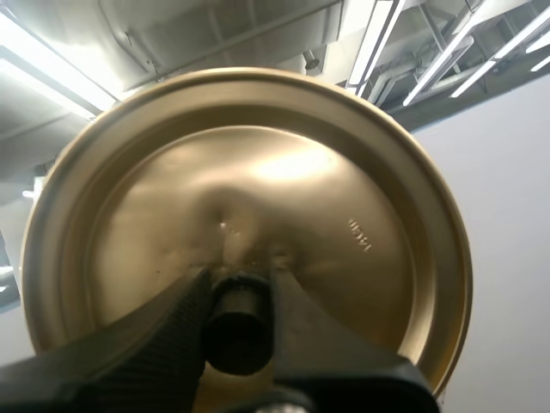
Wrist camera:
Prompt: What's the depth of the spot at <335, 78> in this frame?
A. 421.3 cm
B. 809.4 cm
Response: A

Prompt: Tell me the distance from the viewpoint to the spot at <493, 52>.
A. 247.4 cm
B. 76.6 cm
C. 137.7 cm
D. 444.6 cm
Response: D

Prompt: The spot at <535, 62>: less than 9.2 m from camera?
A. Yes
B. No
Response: A

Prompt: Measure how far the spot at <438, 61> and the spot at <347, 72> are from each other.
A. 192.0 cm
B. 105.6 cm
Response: B

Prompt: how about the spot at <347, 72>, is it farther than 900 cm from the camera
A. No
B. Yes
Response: A

